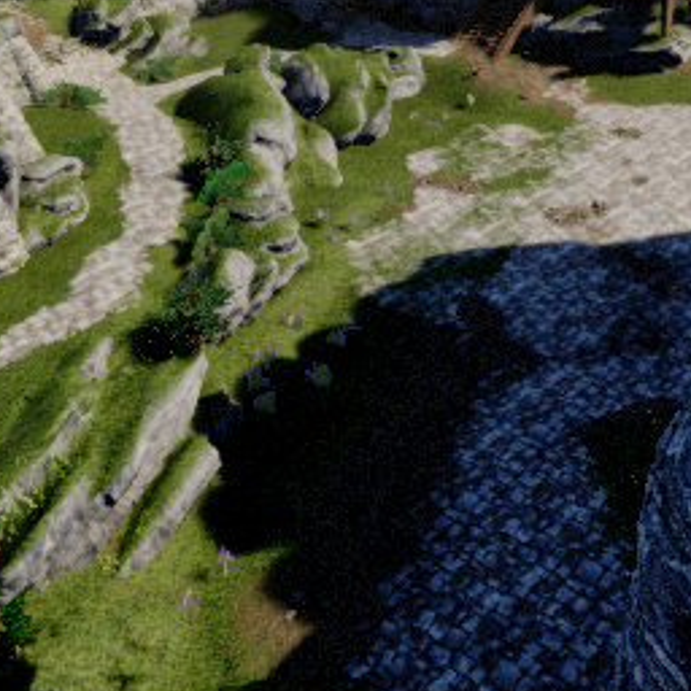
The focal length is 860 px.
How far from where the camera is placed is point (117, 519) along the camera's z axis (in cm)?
1808

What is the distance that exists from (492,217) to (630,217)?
437 cm

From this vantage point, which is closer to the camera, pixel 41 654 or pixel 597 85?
pixel 41 654

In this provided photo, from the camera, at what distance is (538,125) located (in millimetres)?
35564

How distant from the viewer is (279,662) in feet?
55.2

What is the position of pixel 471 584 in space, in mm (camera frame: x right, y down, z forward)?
(2314, 4199, 17610)

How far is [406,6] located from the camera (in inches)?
1773

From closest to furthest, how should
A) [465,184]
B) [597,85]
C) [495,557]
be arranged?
1. [495,557]
2. [465,184]
3. [597,85]

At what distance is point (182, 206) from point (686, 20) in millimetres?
27033

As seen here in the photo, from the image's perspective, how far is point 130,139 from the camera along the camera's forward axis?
31.6 meters

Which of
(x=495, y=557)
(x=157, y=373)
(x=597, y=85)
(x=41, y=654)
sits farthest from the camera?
(x=597, y=85)

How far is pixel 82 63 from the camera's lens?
3854cm

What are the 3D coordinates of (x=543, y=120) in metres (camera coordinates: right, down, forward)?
(8.45, -9.73, 35.86)

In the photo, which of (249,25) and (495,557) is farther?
(249,25)

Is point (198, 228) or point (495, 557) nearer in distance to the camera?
point (495, 557)

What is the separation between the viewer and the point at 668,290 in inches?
976

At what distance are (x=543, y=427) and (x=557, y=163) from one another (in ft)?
48.2

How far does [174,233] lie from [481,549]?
13.5 meters

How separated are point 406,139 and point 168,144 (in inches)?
415

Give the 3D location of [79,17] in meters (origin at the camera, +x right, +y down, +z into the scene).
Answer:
(-13.38, -16.54, 40.52)

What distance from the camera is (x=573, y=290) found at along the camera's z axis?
989 inches

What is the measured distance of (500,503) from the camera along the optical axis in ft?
62.9

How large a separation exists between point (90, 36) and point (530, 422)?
30.0 metres
